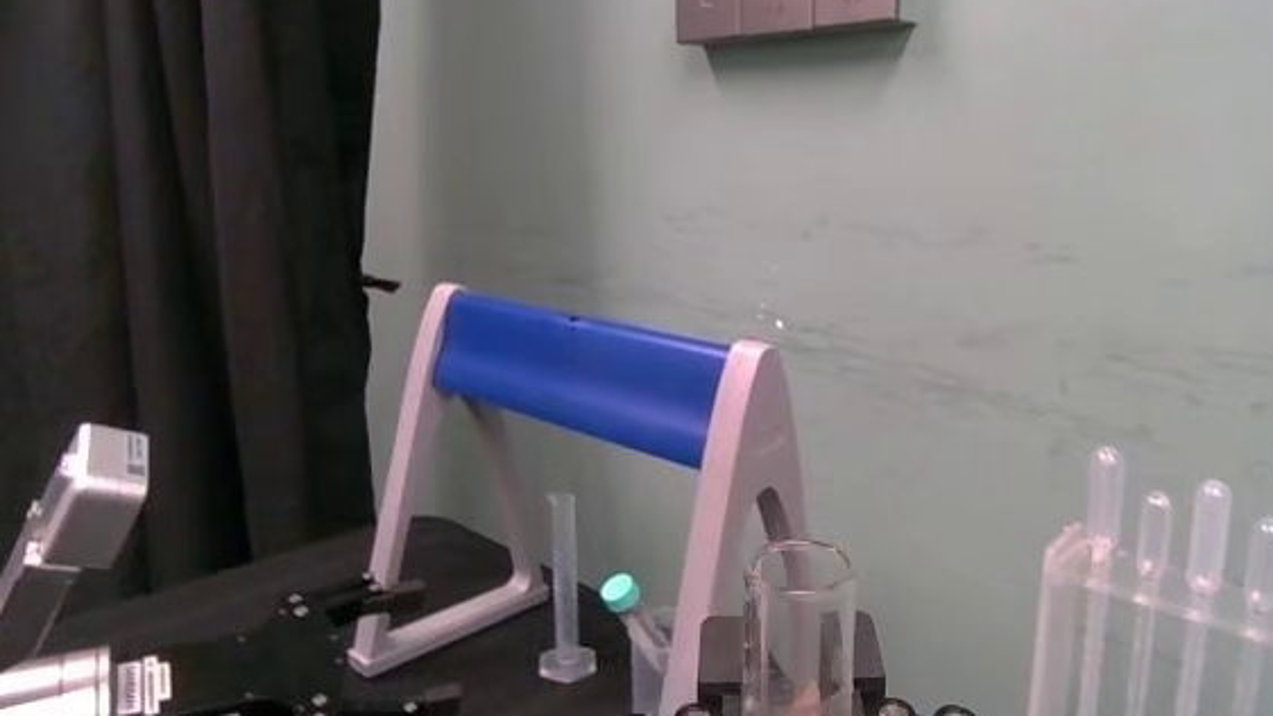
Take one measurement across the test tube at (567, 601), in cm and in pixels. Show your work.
Actual size: about 13.8 cm
Endpoints: (567, 495), (567, 683)
Size in pixels = 683 - 495 = 188 px
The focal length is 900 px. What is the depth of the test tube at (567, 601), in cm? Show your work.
Distance = focal length * actual size / size in pixels = 900 * 13.8 / 188 = 66.1 cm
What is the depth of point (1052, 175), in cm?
72.9
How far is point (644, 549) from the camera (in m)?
1.134
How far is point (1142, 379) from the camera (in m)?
0.704
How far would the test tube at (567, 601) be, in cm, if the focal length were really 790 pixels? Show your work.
Distance = focal length * actual size / size in pixels = 790 * 13.8 / 188 = 58.0 cm
